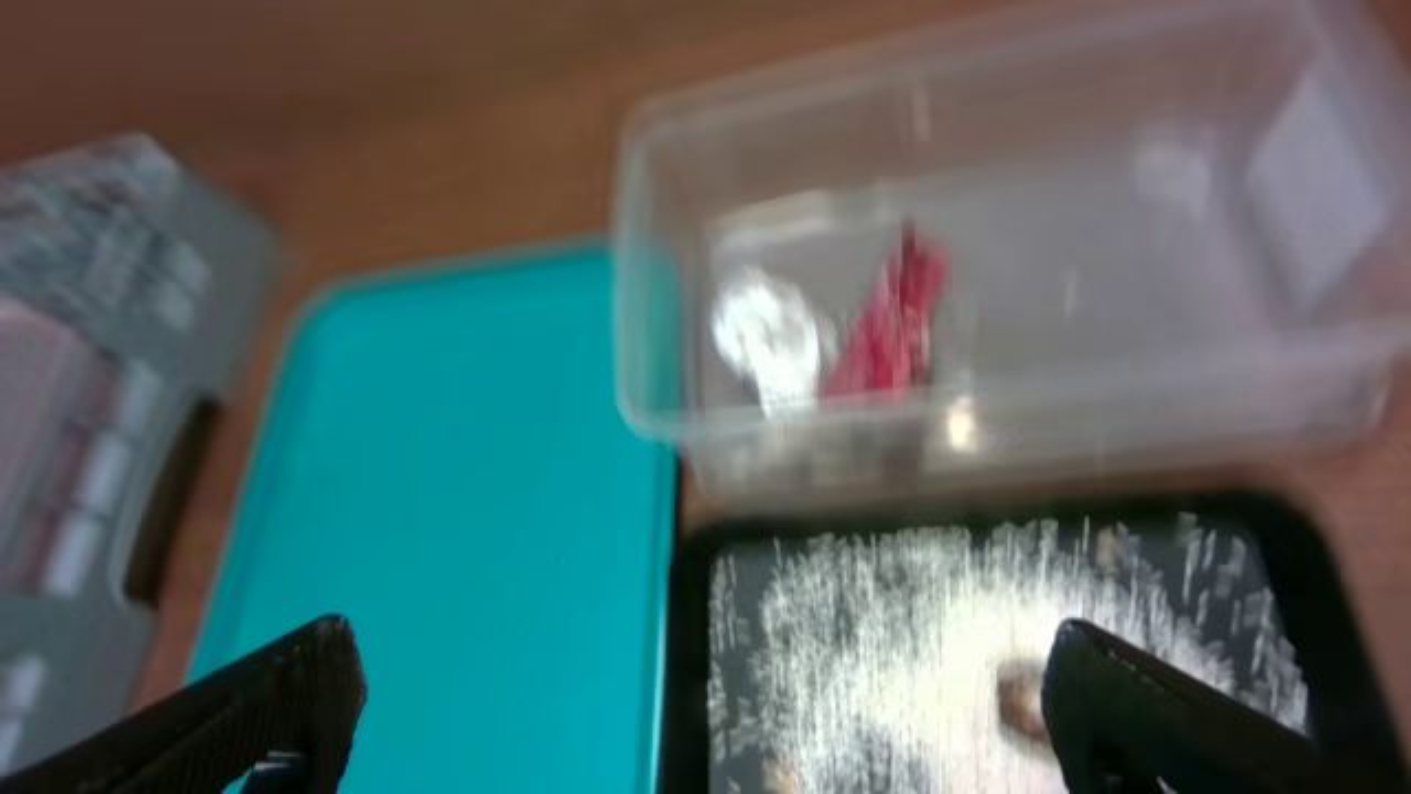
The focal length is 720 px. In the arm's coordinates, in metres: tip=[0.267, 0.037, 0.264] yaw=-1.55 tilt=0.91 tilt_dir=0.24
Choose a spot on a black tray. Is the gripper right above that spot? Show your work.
Black tray: at (1350, 720)
Going straight down, the gripper lands at: (859, 717)
Gap right in the picture ≈ 0.185 m
Gap up in the picture ≈ -0.002 m
Picture right, in the arm's axes = (cos(yaw), sin(yaw)) = (cos(-1.55), sin(-1.55)) = (0.021, -1.000)
Picture up, in the arm's axes = (-sin(yaw), cos(yaw)) = (1.000, 0.021)
Move = gap right × picture right + gap up × picture up = 0.185 × (0.021, -1.000) + (-0.002) × (1.000, 0.021) = (0.002, -0.185) m
Goal = tip + move = (0.267, 0.037) + (0.002, -0.185) = (0.269, -0.148) m
Distance to move = √(0.002² + (-0.185)²) = 0.185 m
Lined up (within 0.02 m)? 0.185 ≥ 0.02, so no
